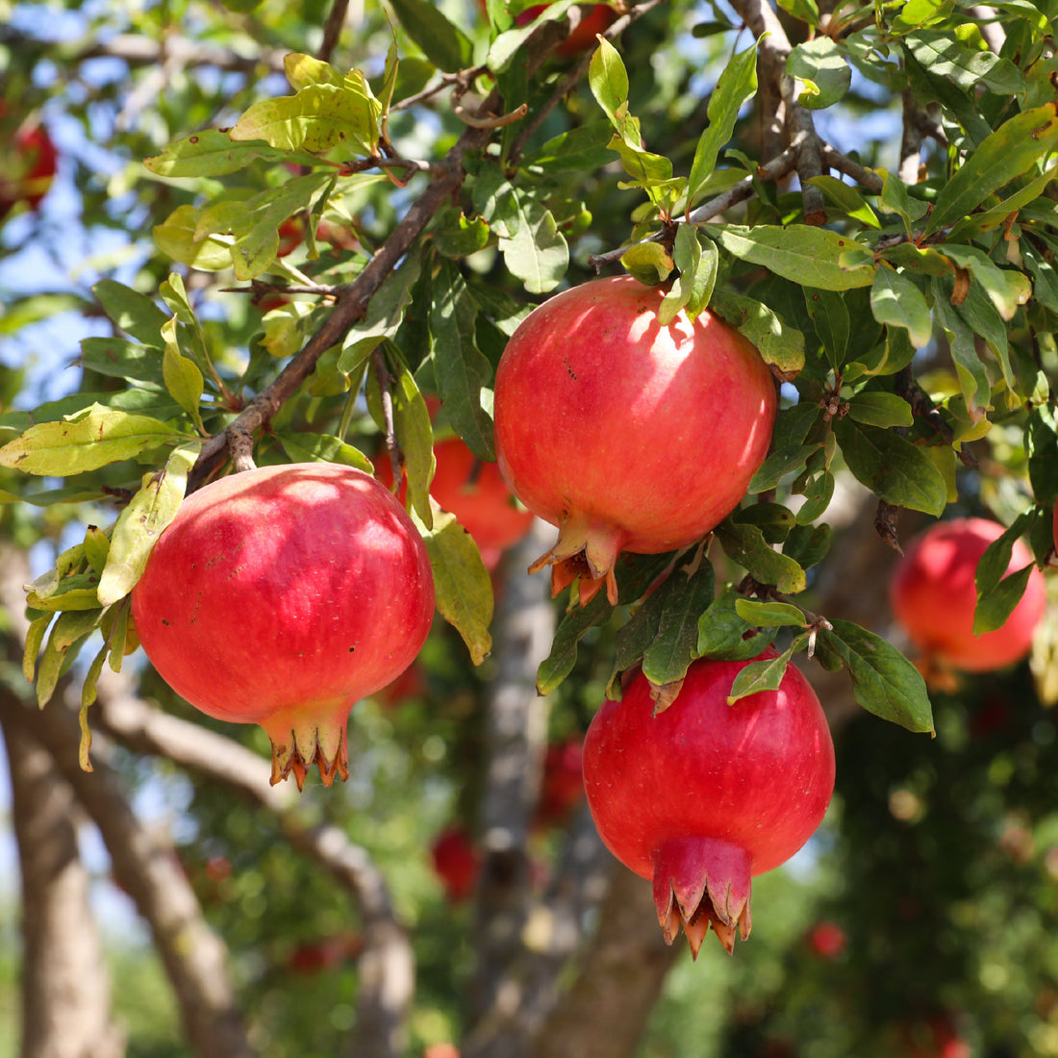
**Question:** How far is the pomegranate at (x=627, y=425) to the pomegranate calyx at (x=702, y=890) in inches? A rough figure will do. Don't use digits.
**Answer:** six inches

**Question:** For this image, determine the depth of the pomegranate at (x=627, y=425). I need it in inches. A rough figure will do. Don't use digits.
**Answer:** nineteen inches

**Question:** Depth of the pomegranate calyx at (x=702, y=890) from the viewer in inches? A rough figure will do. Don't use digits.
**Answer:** twenty inches

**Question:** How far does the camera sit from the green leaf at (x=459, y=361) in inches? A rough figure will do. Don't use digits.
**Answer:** twenty-three inches

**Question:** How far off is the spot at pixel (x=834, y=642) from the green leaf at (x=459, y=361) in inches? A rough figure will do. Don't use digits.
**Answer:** seven inches

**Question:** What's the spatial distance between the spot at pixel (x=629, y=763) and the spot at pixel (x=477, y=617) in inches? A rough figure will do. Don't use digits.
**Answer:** three inches

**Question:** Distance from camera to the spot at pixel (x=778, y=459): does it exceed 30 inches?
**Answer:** no

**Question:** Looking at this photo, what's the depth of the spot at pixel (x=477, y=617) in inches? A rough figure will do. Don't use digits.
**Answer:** twenty-two inches

